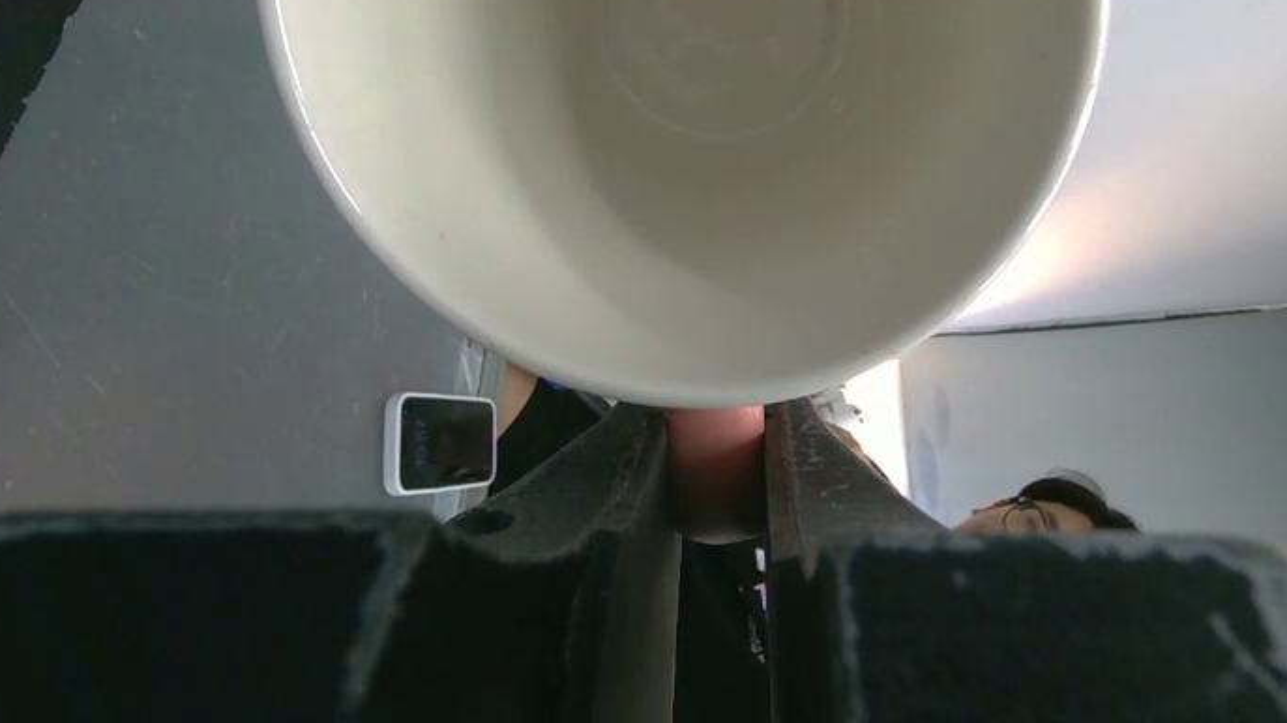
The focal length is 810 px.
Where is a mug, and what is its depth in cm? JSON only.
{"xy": [686, 59], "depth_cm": 11.9}
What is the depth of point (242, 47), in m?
0.485
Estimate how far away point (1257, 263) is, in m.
2.217
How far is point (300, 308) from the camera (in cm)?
51.8
